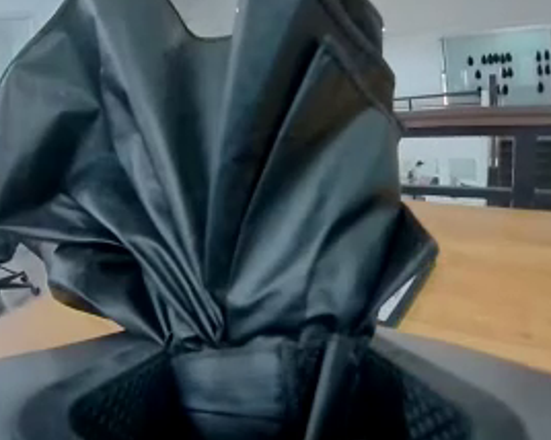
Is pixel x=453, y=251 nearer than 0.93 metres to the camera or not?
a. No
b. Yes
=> b
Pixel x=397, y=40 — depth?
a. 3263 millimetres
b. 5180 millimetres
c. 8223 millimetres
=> b
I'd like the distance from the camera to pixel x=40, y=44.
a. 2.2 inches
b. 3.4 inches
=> b
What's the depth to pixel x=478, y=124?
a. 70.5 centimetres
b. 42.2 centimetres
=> a
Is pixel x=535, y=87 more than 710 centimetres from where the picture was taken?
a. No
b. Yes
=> a
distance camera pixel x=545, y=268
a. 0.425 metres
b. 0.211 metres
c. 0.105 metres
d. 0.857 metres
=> a
